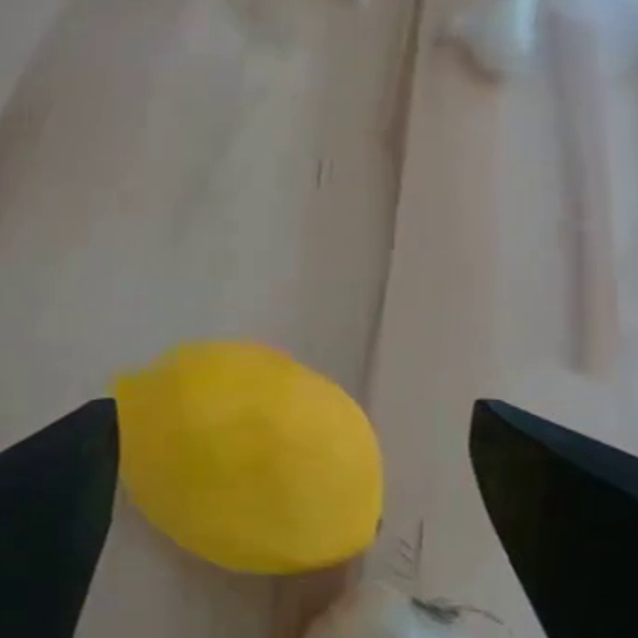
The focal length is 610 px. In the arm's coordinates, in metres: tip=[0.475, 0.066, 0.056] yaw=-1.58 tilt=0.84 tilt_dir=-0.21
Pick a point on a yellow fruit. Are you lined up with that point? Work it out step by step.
Yellow fruit: pixel (248, 438)
Going straight down, the gripper lands at: (273, 454)
Offset right in the image ≈ -0.006 m
Offset up in the image ≈ 0.003 m
Image right, in the arm's axes = (cos(yaw), sin(yaw)) = (cos(-1.58), sin(-1.58)) = (-0.009, -1.000)
Image up, in the arm's axes = (-sin(yaw), cos(yaw)) = (1.000, -0.009)
Move = offset right * image right + offset up * image up = -0.006 * (-0.009, -1.000) + 0.003 * (1.000, -0.009) = (0.003, 0.006) m
New position = tip + move = (0.475, 0.066) + (0.003, 0.006) = (0.478, 0.072) m
Distance to move = sqrt(0.003^2 + 0.006^2) = 0.007 m
Lined up (within 0.02 m)? 0.007 < 0.02, so yes
